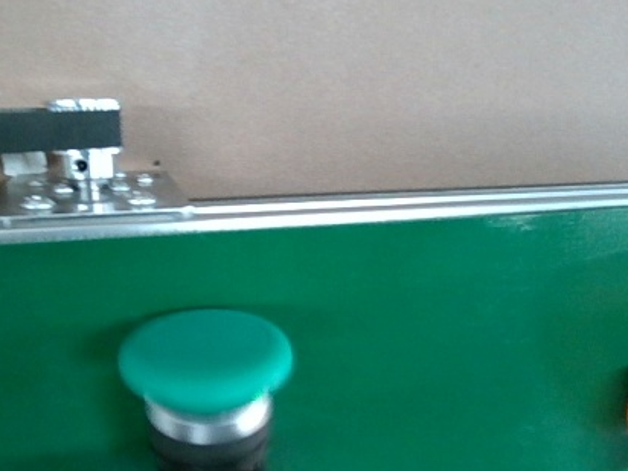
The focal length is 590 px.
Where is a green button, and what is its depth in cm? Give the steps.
Position in the image: (201, 360)
Edge pixels: (119, 362), (291, 362)
Size in pixels = 291 - 119 = 172 px
Actual size ≈ 4.1 cm
Distance from the camera = focal length · actual size / size in pixels = 590 · 4.1 / 172 = 14.1 cm
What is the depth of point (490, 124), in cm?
23.2
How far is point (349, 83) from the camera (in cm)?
21.1
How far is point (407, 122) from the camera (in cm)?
22.2
